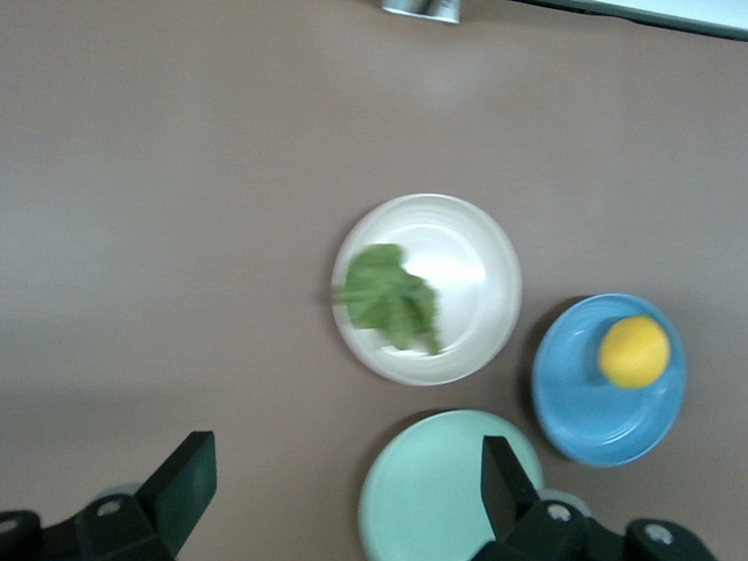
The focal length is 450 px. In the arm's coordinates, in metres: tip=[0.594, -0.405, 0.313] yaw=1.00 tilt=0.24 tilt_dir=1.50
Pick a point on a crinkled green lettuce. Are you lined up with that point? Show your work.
Crinkled green lettuce: pixel (386, 298)
Spot straight below the gripper: (305, 355)
Offset right in the picture ~ 0.078 m
Offset up in the picture ~ 0.057 m
Picture right, in the arm's axes = (cos(yaw), sin(yaw)) = (cos(1.00), sin(1.00)) = (0.540, 0.841)
Picture up, in the arm's axes = (-sin(yaw), cos(yaw)) = (-0.841, 0.540)
Move = offset right * picture right + offset up * picture up = 0.078 * (0.540, 0.841) + 0.057 * (-0.841, 0.540) = (-0.006, 0.096) m
Goal = tip + move = (0.594, -0.405) + (-0.006, 0.096) = (0.588, -0.309) m
Distance to move = sqrt((-0.006)**2 + 0.096**2) = 0.096 m
Lined up (within 0.02 m)? 0.096 >= 0.02, so no
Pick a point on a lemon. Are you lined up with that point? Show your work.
Lemon: pixel (635, 347)
Spot straight below the gripper: (305, 355)
Offset right in the picture ~ 0.341 m
Offset up in the picture ~ 0.000 m
Picture right, in the arm's axes = (cos(yaw), sin(yaw)) = (cos(1.00), sin(1.00)) = (0.540, 0.841)
Picture up, in the arm's axes = (-sin(yaw), cos(yaw)) = (-0.841, 0.540)
Move = offset right * picture right + offset up * picture up = 0.341 * (0.540, 0.841) + 0.000 * (-0.841, 0.540) = (0.184, 0.287) m
Goal = tip + move = (0.594, -0.405) + (0.184, 0.287) = (0.778, -0.118) m
Distance to move = sqrt(0.184**2 + 0.287**2) = 0.341 m
Lined up (within 0.02 m)? 0.341 >= 0.02, so no
